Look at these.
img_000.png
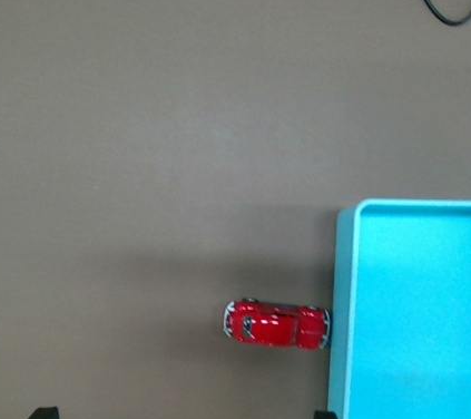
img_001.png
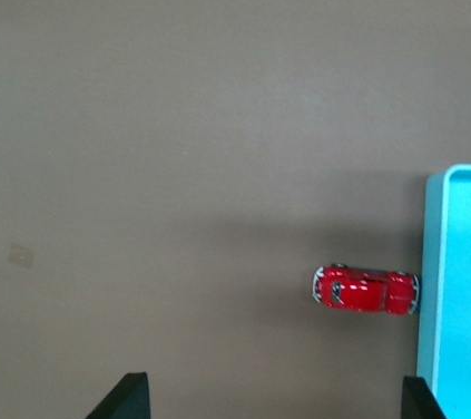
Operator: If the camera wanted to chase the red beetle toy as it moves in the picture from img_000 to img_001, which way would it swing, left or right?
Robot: right
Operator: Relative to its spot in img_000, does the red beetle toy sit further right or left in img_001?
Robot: right
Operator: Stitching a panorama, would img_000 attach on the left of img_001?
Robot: no
